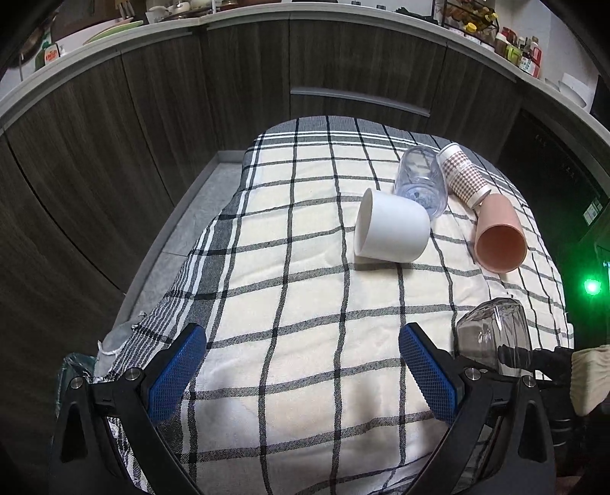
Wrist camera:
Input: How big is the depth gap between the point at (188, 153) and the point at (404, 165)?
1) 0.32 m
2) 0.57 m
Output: 2)
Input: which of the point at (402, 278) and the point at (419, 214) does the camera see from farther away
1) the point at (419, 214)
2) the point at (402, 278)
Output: 2)
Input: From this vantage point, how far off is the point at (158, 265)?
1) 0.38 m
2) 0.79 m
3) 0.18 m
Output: 2)
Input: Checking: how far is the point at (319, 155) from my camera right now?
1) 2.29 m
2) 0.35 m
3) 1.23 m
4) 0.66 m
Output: 2)
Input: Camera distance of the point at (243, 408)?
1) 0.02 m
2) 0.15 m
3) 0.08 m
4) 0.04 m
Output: 2)
